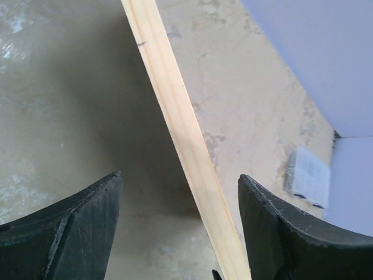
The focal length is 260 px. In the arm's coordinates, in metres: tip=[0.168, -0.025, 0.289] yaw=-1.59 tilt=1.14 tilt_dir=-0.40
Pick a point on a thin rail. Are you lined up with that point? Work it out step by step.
Thin rail: pixel (176, 110)
Going straight down, the gripper lands at: (60, 178)
Offset right in the image: about 0.008 m
Offset up in the image: about 0.046 m
Image right, in the arm's axes = (cos(yaw), sin(yaw)) = (cos(-1.59), sin(-1.59)) = (-0.019, -1.000)
Image up, in the arm's axes = (-sin(yaw), cos(yaw)) = (1.000, -0.019)
Move = offset right * image right + offset up * image up = 0.008 * (-0.019, -1.000) + 0.046 * (1.000, -0.019) = (0.046, -0.009) m
New position = tip + move = (0.168, -0.025) + (0.046, -0.009) = (0.214, -0.034) m
Distance to move = sqrt(0.046^2 + (-0.009)^2) = 0.047 m
Lined up (within 0.02 m)? 0.047 >= 0.02, so no
